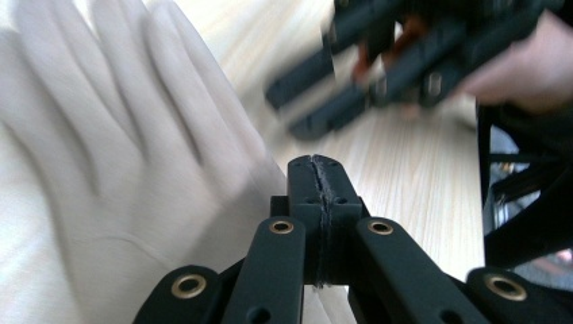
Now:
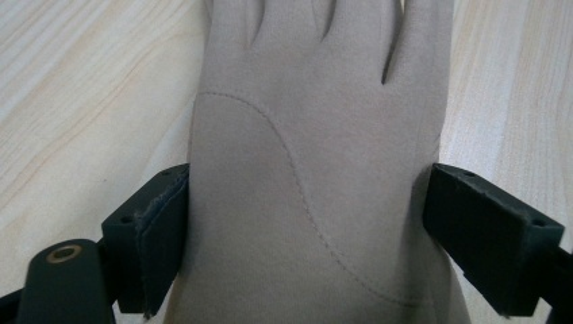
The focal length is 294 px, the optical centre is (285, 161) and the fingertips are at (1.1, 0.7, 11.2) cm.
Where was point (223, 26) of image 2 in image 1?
[67, 183]
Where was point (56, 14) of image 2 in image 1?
out of view
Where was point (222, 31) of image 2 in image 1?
[68, 189]
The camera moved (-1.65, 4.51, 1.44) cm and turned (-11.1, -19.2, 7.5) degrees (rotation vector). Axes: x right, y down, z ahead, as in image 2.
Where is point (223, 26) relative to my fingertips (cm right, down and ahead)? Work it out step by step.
In image 1: (67, 183)
Lens distortion: small
Without the rotation = (67, 183) rotated by (11.1, 19.2, -7.5) degrees = (194, 145)
Shift in y = 145 − 26 = 119 px
Pixels from centre = 145 − 161 = -16 px
Depth = (focal length × move down − pixels from centre × move ahead) / shift = (294 × 4.51 − (-16) × 1.44) / 119 = (1325.94 − (-23.04)) / 119 = 1348.98 / 119 = 11.3 cm
Right of the camera = (x − centre x) × depth / focal length = (223 − 285) × 11.3 / 294 = -2.4 cm
Down from the camera = (y − centre y) × depth / focal length = (26 − 161) × 11.3 / 294 = -5.2 cm
Offset = (right, down, depth) − fingertips = (-2.4, -5.2, 11.3) − (1.1, 0.7, 11.2) = (-3.5, -5.9, 0.1) cm
Between the fingers? no
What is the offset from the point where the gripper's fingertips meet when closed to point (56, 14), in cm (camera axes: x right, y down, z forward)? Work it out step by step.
In image 1: out of view, so can't triangulate
Depth ≈ 13.5 cm
Right of the camera ≈ -10.7 cm
Down from the camera ≈ -6.9 cm
Offset = (right, down, depth) − fingertips = (-10.7, -6.9, 13.5) − (1.1, 0.7, 11.2) = (-11.8, -7.6, 2.3) cm
Between the fingers? no
